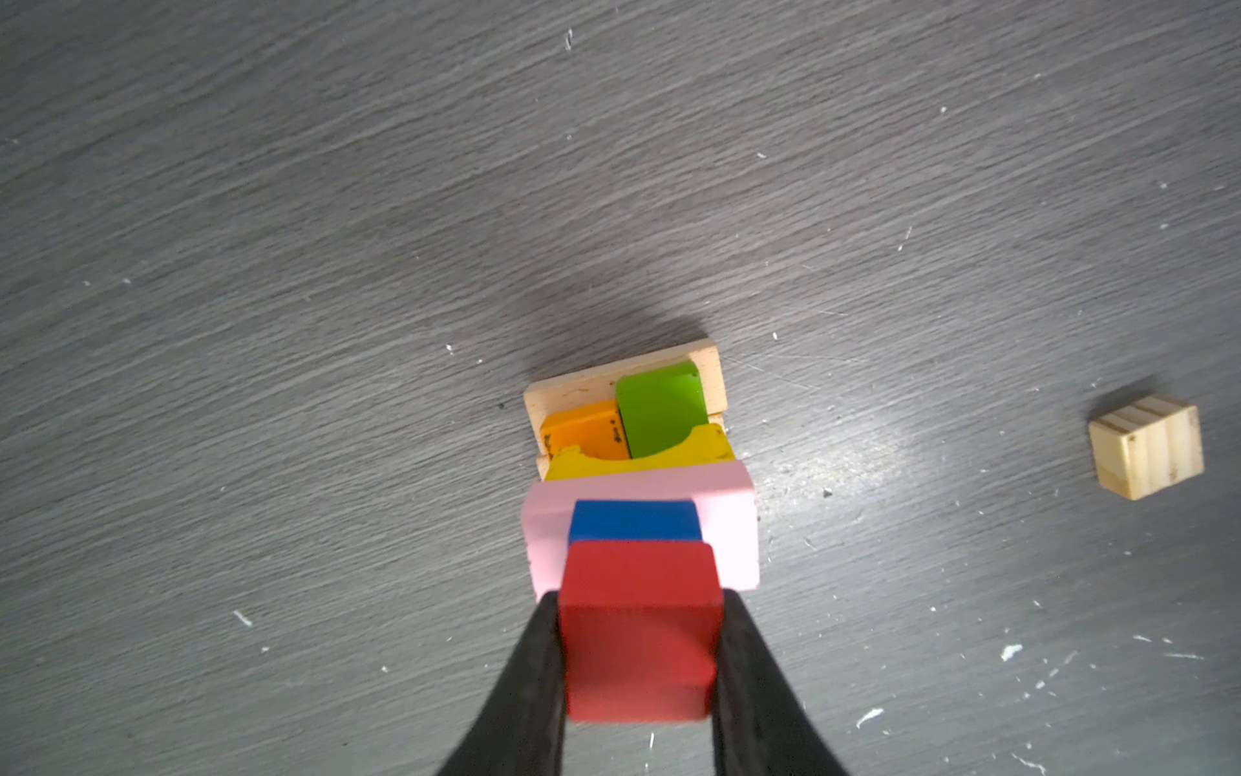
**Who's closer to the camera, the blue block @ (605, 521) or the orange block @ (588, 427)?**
The blue block.

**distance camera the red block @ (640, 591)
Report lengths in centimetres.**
7.8 centimetres.

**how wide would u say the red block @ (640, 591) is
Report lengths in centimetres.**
2.8 centimetres.

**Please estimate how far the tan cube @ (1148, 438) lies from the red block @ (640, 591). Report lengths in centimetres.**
22.2 centimetres.

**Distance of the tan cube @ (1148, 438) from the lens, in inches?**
6.7 inches.

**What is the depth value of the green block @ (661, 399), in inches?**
5.9 inches.

